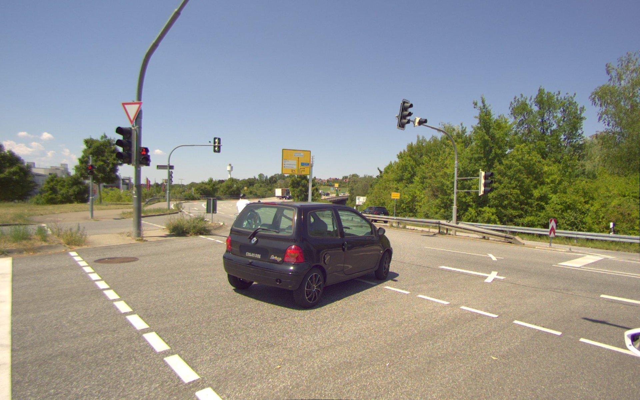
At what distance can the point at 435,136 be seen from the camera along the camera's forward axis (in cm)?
4264

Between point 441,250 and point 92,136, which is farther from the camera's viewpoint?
point 92,136

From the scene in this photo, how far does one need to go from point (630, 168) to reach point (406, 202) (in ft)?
61.2

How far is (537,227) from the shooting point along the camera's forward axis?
20175 mm

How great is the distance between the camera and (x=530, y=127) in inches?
1152

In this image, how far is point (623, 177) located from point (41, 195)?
73888 mm

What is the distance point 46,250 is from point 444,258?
1000 centimetres

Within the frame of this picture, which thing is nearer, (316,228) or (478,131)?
(316,228)

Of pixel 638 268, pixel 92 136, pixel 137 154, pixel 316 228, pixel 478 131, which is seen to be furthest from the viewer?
pixel 92 136

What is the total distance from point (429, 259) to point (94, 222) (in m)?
14.7

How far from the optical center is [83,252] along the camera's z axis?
7608mm

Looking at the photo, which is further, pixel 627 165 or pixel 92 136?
pixel 92 136

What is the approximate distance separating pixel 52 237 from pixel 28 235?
0.56 metres

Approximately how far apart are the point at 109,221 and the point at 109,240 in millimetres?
7491

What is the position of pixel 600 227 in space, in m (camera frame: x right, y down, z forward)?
(16.65, 1.46, 19.64)

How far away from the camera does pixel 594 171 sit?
941 inches

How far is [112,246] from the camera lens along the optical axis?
8737 mm

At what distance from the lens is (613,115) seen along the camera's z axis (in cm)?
2591

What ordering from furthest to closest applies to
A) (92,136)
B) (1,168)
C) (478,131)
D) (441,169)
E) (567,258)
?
(92,136) > (1,168) > (441,169) > (478,131) > (567,258)

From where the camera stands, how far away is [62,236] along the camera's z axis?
8679 millimetres

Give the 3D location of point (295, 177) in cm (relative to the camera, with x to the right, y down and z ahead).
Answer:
(-485, -437, 5964)

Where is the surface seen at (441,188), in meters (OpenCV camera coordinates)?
(11.77, -1.30, 32.56)

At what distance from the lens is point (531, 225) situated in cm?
2044
